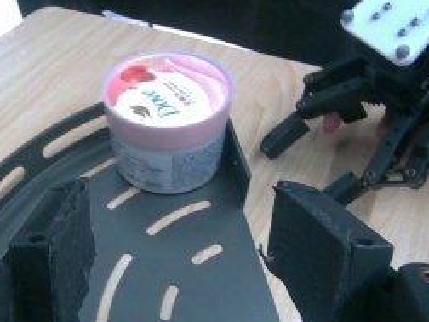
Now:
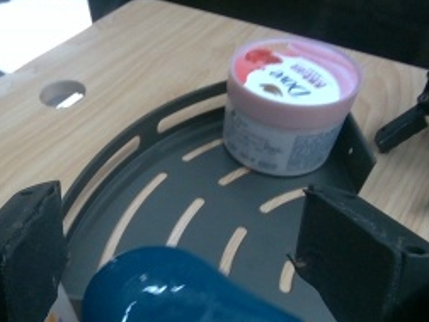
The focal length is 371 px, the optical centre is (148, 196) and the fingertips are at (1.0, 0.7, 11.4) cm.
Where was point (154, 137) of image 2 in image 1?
[41, 163]
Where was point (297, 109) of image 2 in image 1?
[164, 131]
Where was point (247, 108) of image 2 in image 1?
[119, 131]
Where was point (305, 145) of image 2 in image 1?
[184, 163]
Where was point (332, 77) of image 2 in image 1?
[203, 93]
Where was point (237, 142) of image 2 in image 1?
[122, 163]
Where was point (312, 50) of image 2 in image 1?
[188, 63]
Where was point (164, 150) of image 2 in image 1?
[54, 176]
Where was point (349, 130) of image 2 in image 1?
[231, 142]
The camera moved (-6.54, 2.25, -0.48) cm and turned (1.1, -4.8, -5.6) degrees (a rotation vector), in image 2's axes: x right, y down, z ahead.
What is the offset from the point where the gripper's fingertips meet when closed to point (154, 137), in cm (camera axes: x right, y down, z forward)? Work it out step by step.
Match in image 1: (41, 163)
Lens distortion: small
With the camera's turn undone = (41, 163) rotated by (-1.1, 4.8, 5.6) degrees = (77, 162)
Shift in x = 77 - 154 = -77 px
Pixels from centre = 77 - 148 = -71 px
Depth = (focal length × move right - pixels from centre × move ahead) / shift = (371 × (-6.54) - (-71) × (-0.48)) / (-77) = (-2426.34 - 34.08) / (-77) = -2460.42 / (-77) = 32.0 cm
Right of the camera = (x - centre x) × depth / focal length = (154 - 148) × 32.0 / 371 = 0.5 cm
Down from the camera = (y - centre y) × depth / focal length = (137 - 196) × 32.0 / 371 = -5.1 cm
From the fingertips = (right, down, depth) - fingertips = (0.5, -5.1, 32.0) - (1.0, 0.7, 11.4) = (-0.5, -5.8, 20.6) cm
Between the fingers? no
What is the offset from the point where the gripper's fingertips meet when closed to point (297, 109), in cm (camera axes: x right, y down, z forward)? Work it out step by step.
Match in image 1: (164, 131)
Lens distortion: small
With the camera's turn undone = (164, 131) rotated by (-1.1, 4.8, 5.6) degrees = (201, 141)
Shift in x = 201 - 297 = -96 px
Pixels from centre = 201 - 148 = 53 px
Depth = (focal length × move right - pixels from centre × move ahead) / shift = (371 × (-6.54) - 53 × (-0.48)) / (-96) = (-2426.34 - (-25.44)) / (-96) = -2400.9 / (-96) = 25.0 cm
Right of the camera = (x - centre x) × depth / focal length = (297 - 148) × 25.0 / 371 = 10.0 cm
Down from the camera = (y - centre y) × depth / focal length = (109 - 196) × 25.0 / 371 = -5.9 cm
From the fingertips = (right, down, depth) - fingertips = (10.0, -5.9, 25.0) - (1.0, 0.7, 11.4) = (9.0, -6.6, 13.6) cm
Between the fingers? no
